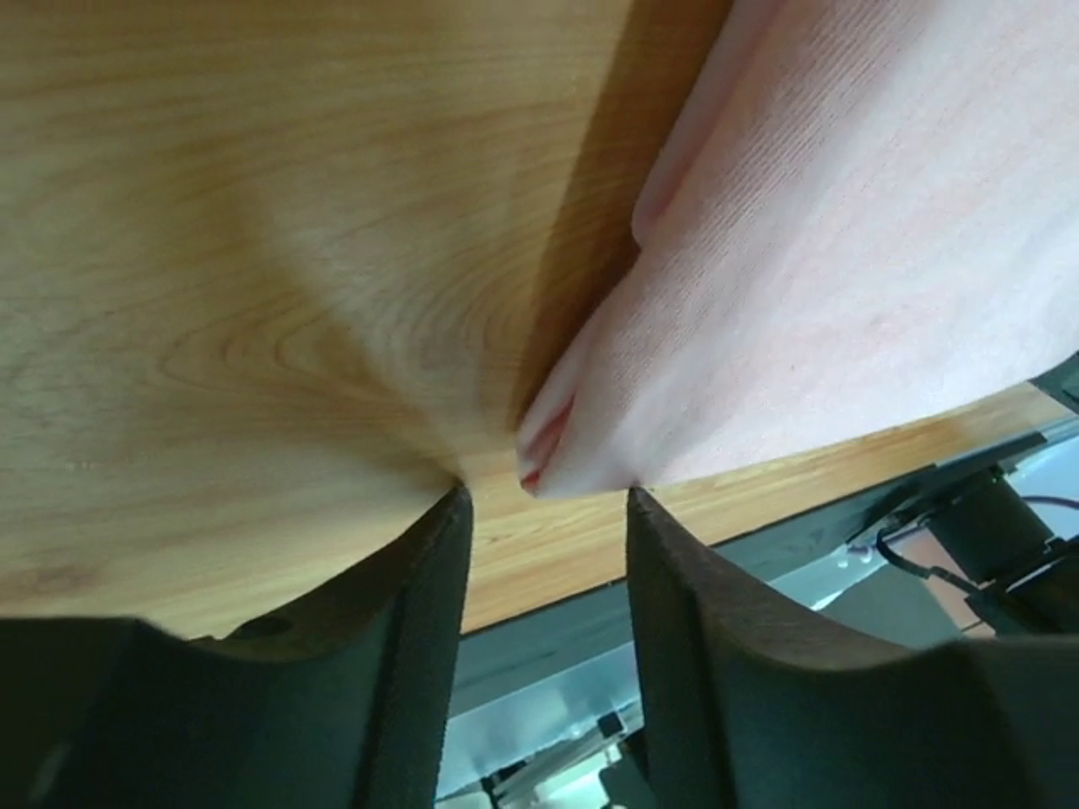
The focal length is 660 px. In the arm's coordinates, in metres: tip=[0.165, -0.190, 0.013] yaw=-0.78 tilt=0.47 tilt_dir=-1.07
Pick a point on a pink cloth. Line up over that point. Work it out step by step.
Pink cloth: pixel (821, 336)
Going straight down, the gripper lands at: (528, 466)
Gap right in the picture ≈ 0.050 m
Gap up in the picture ≈ 0.045 m
Picture right, in the arm's axes = (cos(yaw), sin(yaw)) = (cos(-0.78), sin(-0.78)) = (0.711, -0.703)
Picture up, in the arm's axes = (-sin(yaw), cos(yaw)) = (0.703, 0.711)
Move = gap right * picture right + gap up * picture up = 0.050 * (0.711, -0.703) + 0.045 * (0.703, 0.711) = (0.067, -0.003) m
New position = tip + move = (0.165, -0.190) + (0.067, -0.003) = (0.232, -0.193) m
Length of the move = sqrt(0.067^2 + (-0.003)^2) = 0.067 m
Lined up before the move (within 0.02 m)? 0.067 >= 0.02, so no
